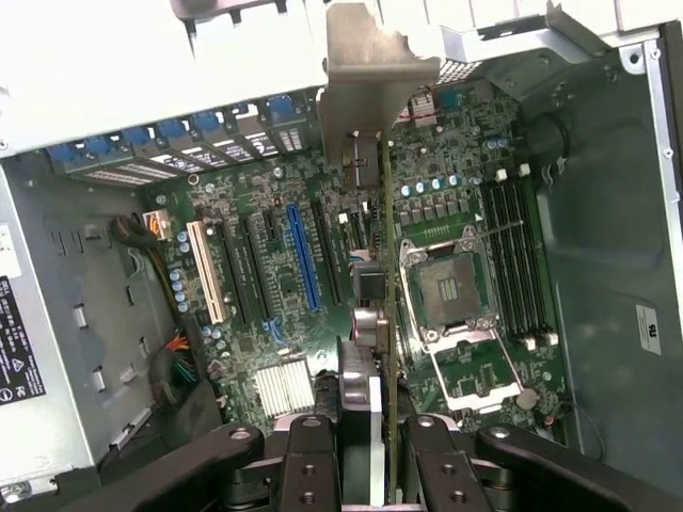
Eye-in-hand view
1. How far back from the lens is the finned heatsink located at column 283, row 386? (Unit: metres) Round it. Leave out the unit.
0.36
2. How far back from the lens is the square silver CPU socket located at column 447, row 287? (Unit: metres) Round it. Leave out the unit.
0.37
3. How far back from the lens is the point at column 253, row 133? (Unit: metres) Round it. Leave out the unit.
0.25
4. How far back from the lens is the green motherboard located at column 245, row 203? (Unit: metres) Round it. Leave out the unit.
0.35
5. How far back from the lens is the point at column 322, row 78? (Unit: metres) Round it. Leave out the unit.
0.20
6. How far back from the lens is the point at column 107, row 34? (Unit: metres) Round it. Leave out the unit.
0.35
